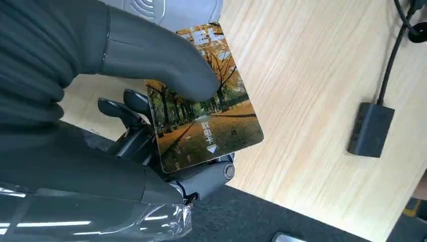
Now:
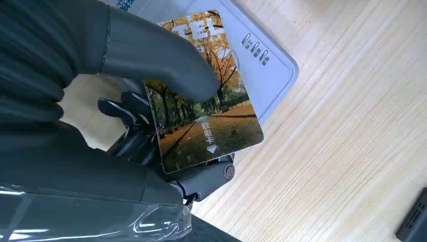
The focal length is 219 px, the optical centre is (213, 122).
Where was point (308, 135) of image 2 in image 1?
[251, 63]
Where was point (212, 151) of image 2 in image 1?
moved
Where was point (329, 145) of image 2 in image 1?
[271, 71]
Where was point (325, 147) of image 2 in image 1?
[268, 73]
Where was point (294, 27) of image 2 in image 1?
out of view
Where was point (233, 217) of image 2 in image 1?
hidden
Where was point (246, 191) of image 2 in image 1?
hidden
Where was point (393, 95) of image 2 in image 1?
[314, 19]
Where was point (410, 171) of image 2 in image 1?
[344, 89]
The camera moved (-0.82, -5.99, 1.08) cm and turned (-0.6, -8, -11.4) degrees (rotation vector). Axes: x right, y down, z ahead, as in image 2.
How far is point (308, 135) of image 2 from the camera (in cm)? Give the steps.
In image 1: (251, 63)
Lens distortion: small
Corrected for the turn = (251, 63) rotated by (0.6, 8, 11.4) degrees = (295, 70)
Shift in y = 70 - 135 = -65 px
Pixels from centre = 70 - 122 = -52 px
Depth = (focal length * move down - pixels from centre * move ahead) / shift = (219 * (-5.99) - (-52) * 1.08) / (-65) = (-1311.81 - (-56.16)) / (-65) = -1255.65 / (-65) = 19.3 cm
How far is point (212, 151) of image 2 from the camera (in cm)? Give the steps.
In image 1: it moved, so can't triangulate
Depth ~ 12.3 cm
